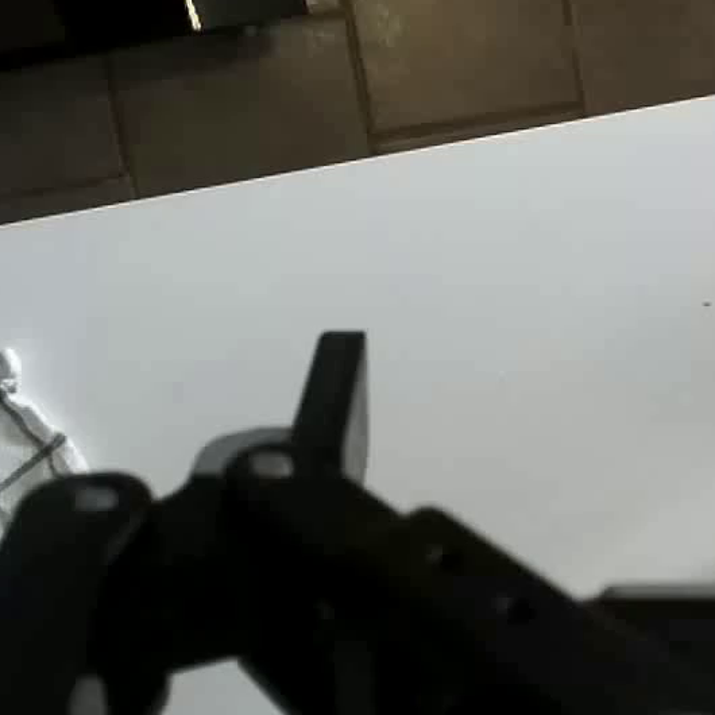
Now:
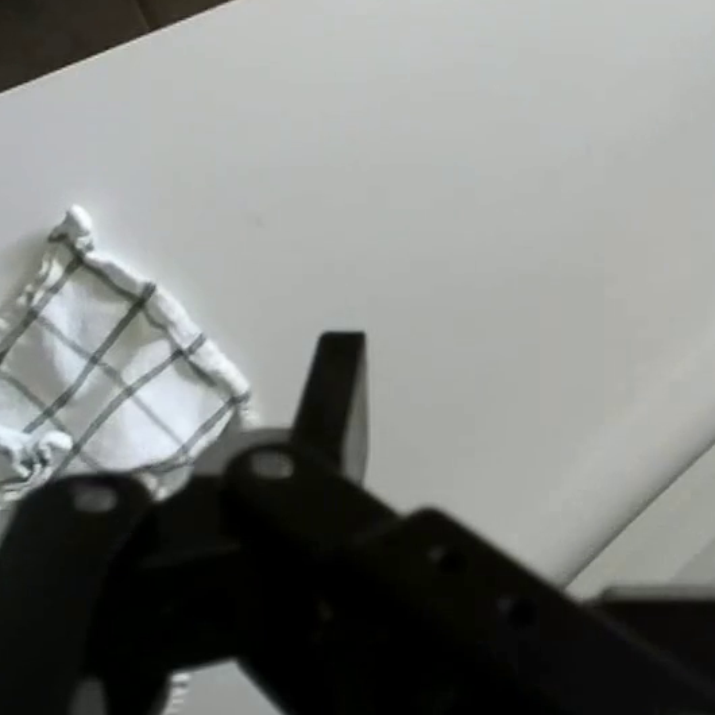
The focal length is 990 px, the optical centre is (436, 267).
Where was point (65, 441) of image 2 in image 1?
out of view
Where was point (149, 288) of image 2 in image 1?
[59, 438]
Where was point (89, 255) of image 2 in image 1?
[10, 397]
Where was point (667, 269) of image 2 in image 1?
[556, 505]
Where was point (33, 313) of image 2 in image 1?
out of view
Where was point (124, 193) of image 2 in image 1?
[58, 344]
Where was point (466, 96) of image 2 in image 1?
[397, 312]
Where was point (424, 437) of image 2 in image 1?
hidden
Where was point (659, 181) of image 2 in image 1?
[561, 421]
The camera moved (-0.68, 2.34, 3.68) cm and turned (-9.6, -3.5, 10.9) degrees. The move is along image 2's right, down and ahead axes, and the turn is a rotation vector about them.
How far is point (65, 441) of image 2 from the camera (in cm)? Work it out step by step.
In image 1: out of view, so can't triangulate
Estimated depth ≈ 46.0 cm
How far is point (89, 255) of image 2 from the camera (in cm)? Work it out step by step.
In image 1: (10, 397)
Lens distortion: small
With the camera's turn undone = (10, 397) rotated by (9.6, 3.5, -10.9) degrees = (100, 300)
Parallax in y = 300 - 255 = 45 px
Pixels from centre = 300 - 267 = 33 px
Depth = (focal length * move down - pixels from centre * move ahead) / parallax = (990 * 2.34 - 33 * 3.68) / 45 = (2316.6 - 121.44) / 45 = 2195.16 / 45 = 48.8 cm
